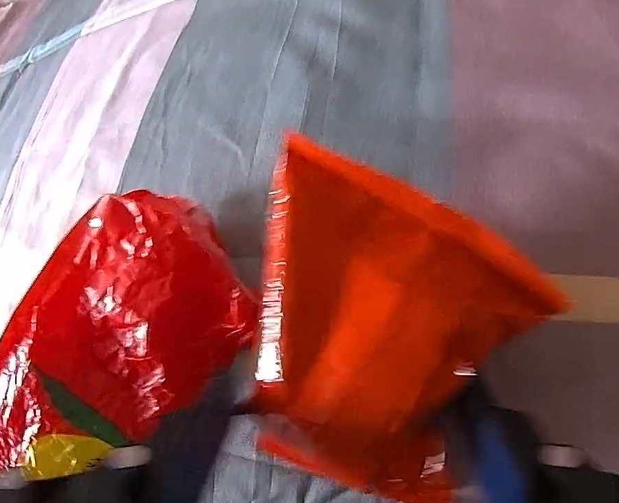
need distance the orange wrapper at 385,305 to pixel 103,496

about 7.4 centimetres

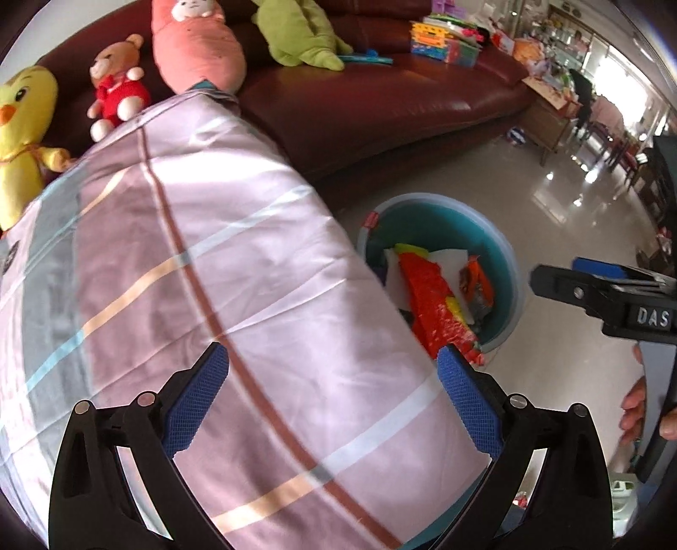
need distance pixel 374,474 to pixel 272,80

about 81.7 centimetres

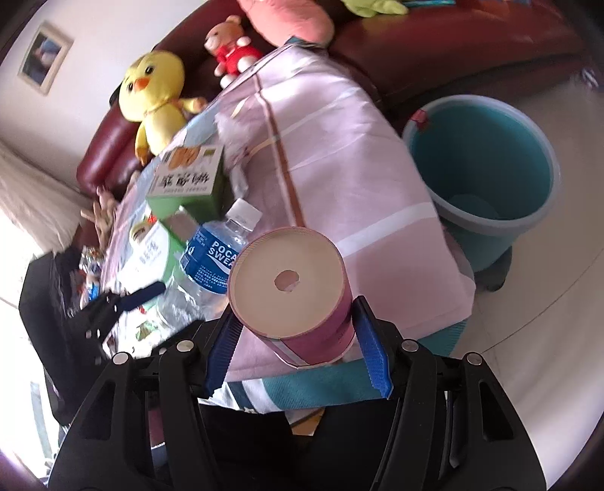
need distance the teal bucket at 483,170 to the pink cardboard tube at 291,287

about 45.1 centimetres

